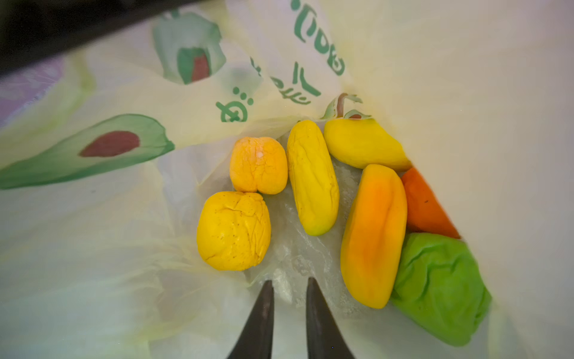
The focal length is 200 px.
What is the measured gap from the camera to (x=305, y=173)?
20.7 centimetres

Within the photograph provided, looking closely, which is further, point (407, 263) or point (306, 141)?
point (306, 141)

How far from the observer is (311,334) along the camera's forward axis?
76 millimetres

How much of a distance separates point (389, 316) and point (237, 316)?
0.483 ft

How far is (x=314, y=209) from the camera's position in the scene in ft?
0.66

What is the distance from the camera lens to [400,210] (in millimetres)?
184

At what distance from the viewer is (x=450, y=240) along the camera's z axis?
0.17m

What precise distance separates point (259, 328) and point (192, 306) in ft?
0.58

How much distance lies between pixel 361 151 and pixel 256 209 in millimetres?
128

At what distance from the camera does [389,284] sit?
0.553ft

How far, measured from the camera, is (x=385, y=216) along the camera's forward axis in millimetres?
182

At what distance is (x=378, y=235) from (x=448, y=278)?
0.177 ft

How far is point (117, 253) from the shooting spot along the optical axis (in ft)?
0.73

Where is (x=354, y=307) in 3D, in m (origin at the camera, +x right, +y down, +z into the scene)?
(0.065, 0.122, 0.198)

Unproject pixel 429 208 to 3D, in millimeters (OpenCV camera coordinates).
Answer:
(125, 28, 180)

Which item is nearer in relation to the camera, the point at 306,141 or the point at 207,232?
the point at 207,232

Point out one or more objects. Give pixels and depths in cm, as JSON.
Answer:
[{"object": "long orange fruit", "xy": [372, 236], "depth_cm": 17.9}, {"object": "round yellow fruit", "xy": [233, 230], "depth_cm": 16.3}]

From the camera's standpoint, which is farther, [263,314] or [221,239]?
[221,239]
